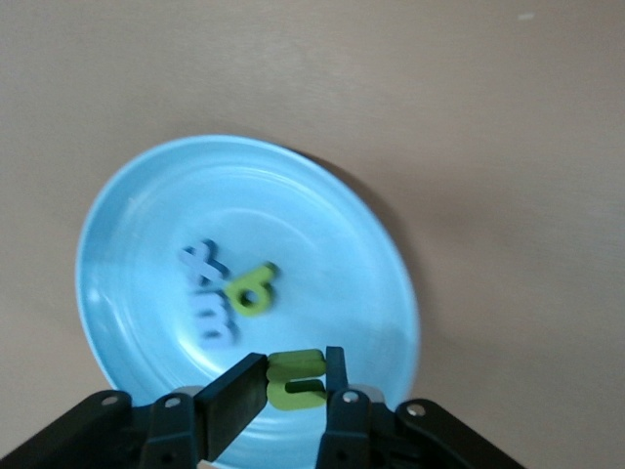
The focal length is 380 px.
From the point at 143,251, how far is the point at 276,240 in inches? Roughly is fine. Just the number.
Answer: 3
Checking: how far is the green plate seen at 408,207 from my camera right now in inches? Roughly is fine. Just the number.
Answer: Not in this picture
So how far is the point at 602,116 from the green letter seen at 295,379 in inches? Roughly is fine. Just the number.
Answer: 7
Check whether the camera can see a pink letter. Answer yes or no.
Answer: No
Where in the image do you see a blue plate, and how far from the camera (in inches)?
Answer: 323,211, 8 in
